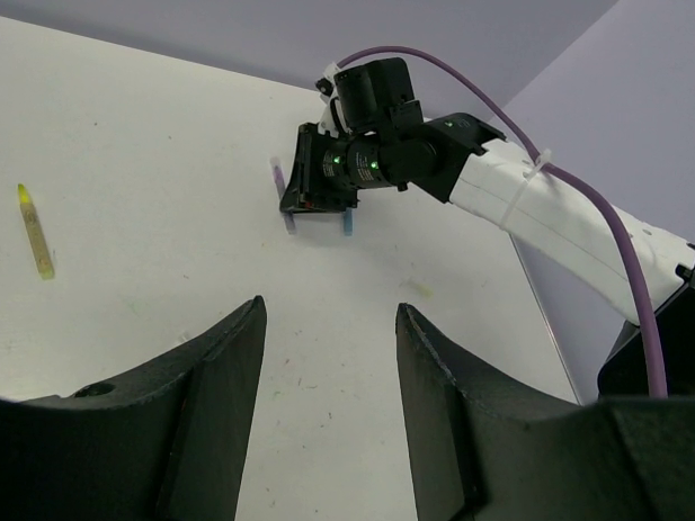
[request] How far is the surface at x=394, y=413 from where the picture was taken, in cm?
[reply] 54.9 cm
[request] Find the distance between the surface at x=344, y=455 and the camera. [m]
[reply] 0.493 m
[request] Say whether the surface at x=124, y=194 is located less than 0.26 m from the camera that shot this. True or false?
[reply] False
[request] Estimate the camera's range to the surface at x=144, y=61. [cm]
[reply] 59.6 cm
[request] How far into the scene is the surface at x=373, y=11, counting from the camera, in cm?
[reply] 64.3 cm
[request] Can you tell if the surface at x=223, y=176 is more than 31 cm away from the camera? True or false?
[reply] True
